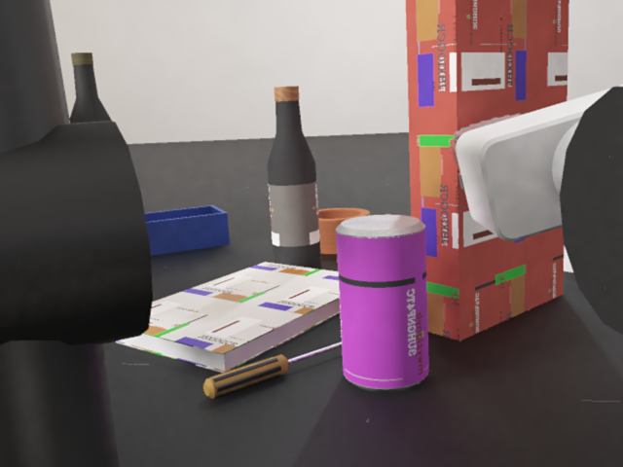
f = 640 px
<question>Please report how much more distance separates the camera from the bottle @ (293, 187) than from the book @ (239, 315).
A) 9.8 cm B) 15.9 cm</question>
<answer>B</answer>
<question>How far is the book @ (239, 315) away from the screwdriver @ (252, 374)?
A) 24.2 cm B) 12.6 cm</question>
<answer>B</answer>
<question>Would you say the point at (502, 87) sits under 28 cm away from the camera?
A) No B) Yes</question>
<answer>A</answer>
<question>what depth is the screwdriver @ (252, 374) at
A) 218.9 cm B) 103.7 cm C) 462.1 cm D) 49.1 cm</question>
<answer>D</answer>
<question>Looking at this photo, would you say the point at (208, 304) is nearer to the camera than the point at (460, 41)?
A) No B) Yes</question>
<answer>A</answer>
